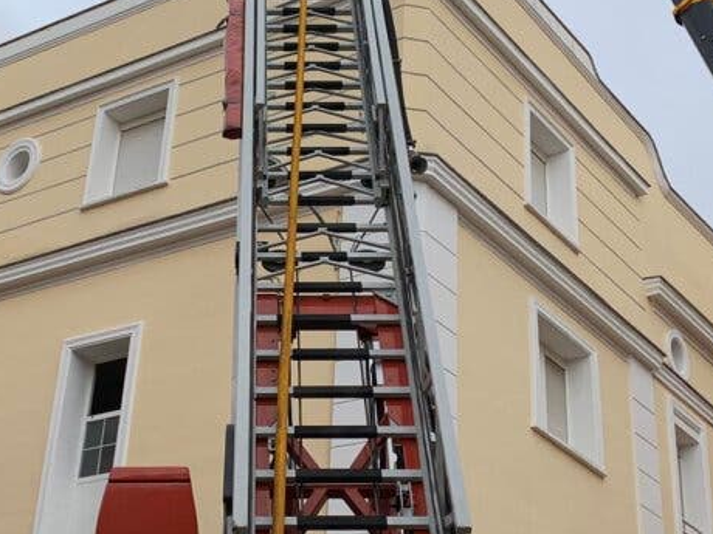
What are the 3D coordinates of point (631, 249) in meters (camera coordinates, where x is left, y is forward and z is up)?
(-3.71, 20.70, 0.24)

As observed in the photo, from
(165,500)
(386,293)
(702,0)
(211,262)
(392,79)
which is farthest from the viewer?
(702,0)

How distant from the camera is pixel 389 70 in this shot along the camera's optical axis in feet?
35.3

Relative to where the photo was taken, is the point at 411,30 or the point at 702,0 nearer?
the point at 411,30

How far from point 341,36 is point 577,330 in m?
7.97

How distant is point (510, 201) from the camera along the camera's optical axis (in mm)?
17791

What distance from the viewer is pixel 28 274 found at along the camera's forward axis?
18.3 metres

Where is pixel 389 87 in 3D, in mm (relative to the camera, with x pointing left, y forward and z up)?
(-229, 10457, 1248)

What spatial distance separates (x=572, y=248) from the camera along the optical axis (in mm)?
18999

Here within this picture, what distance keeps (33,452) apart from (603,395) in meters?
6.92

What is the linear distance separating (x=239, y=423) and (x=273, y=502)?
1.91ft

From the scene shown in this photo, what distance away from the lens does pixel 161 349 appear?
54.5ft

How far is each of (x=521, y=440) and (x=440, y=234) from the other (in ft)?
7.89

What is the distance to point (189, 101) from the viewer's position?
714 inches

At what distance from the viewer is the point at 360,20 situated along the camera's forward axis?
36.6ft

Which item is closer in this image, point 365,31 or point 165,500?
point 165,500

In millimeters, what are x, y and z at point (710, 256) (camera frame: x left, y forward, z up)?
(-5503, 23960, 180)

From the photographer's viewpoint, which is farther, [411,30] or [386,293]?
[411,30]

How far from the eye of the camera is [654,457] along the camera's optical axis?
64.1 ft

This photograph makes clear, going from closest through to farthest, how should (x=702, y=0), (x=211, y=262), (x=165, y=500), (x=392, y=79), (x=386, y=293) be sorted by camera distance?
(x=165, y=500) → (x=386, y=293) → (x=392, y=79) → (x=211, y=262) → (x=702, y=0)

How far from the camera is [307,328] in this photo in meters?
8.85

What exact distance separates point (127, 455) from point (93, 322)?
6.62ft

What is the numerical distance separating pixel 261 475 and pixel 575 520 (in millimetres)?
10134
